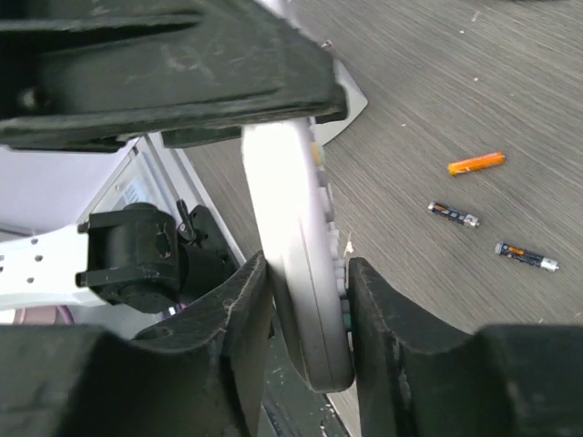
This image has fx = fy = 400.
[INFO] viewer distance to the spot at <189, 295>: 15 inches.
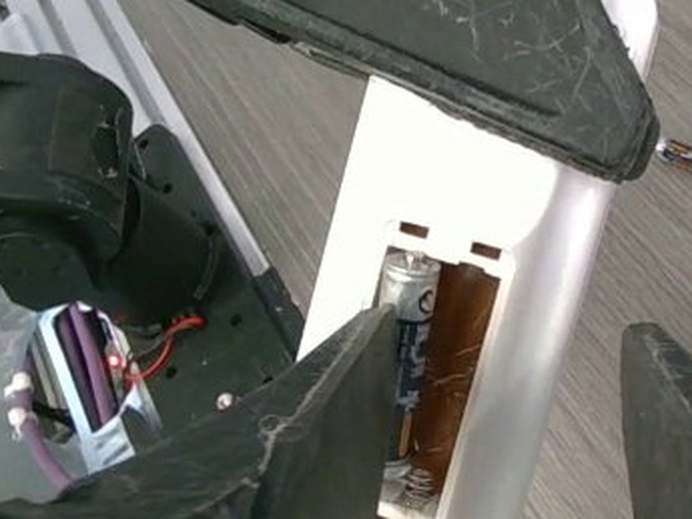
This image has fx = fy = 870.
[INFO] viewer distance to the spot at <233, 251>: 18 inches.
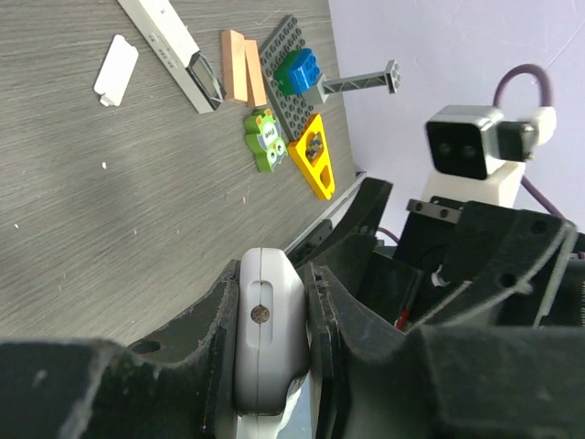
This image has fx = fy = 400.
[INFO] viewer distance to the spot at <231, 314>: 4 inches.
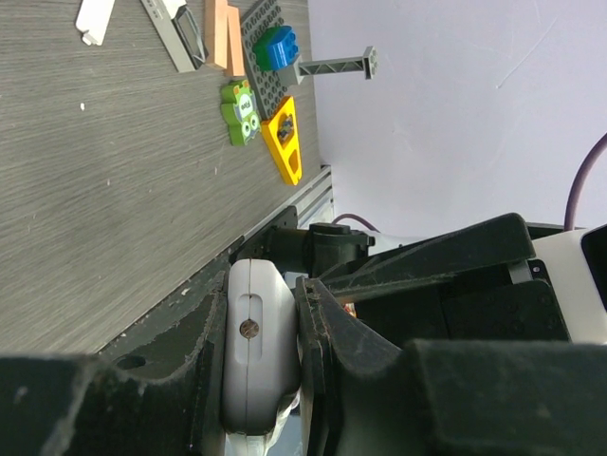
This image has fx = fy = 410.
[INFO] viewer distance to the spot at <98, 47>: 12 inches.
